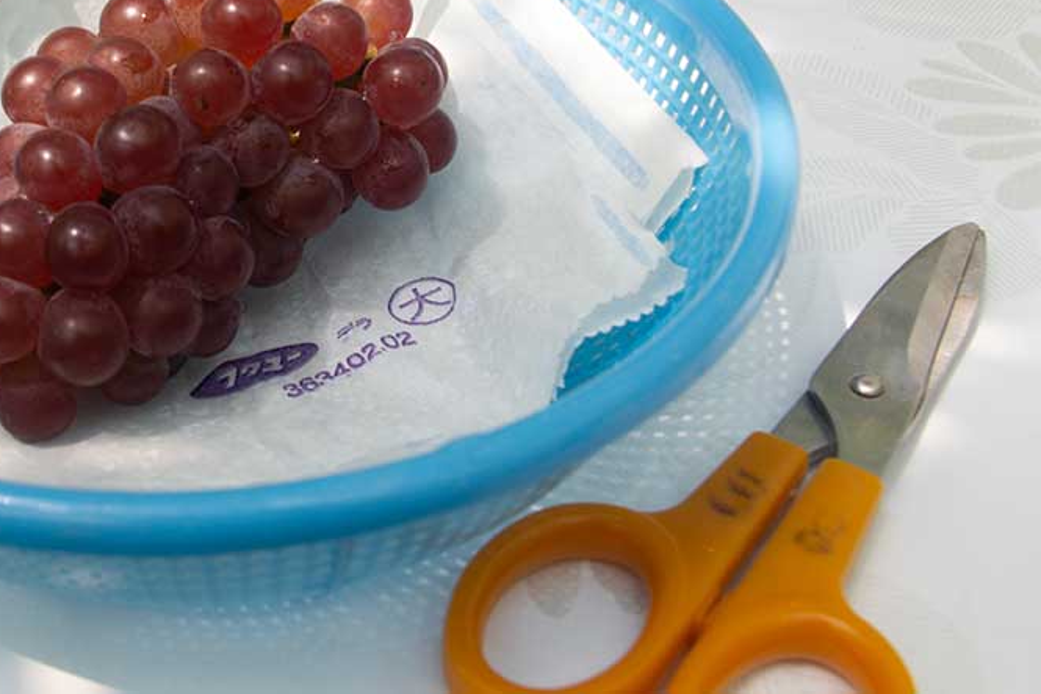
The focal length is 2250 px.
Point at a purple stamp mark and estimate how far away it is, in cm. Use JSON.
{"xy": [254, 370], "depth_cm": 56.7}
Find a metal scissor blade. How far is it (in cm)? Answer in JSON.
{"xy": [894, 354], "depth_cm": 53.5}
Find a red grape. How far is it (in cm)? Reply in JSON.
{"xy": [82, 337], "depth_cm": 52.5}
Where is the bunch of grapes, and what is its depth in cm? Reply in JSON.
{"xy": [172, 177], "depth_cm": 55.5}
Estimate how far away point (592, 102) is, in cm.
59.3
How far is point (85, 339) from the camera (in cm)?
52.5
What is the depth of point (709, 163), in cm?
58.3
